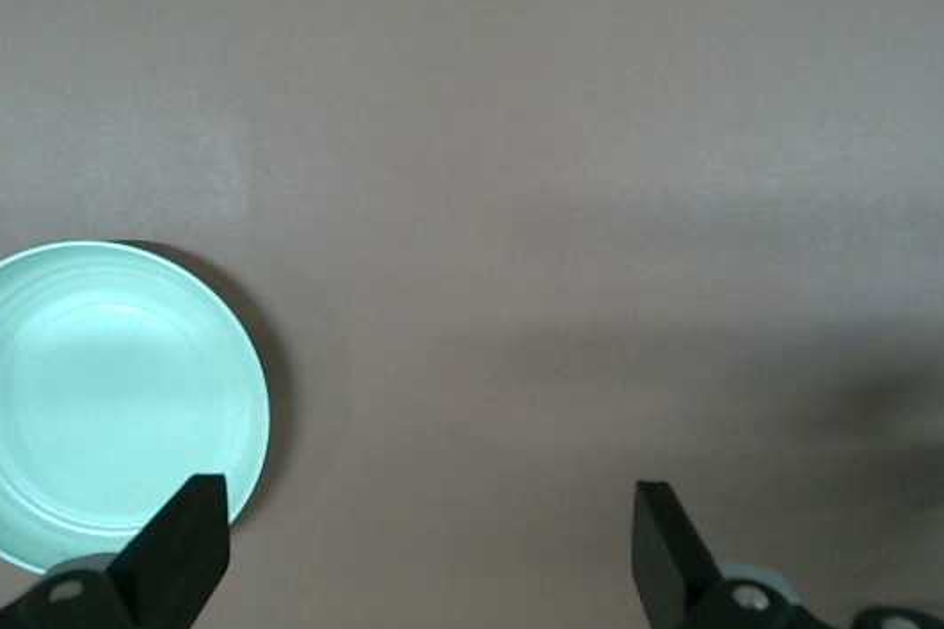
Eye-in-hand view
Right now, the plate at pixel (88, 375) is 13in from the gripper tips.
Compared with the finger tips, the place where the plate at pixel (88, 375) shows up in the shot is higher.
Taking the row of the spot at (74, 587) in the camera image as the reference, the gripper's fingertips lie above it.
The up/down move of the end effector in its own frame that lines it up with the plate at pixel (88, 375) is 1in down.
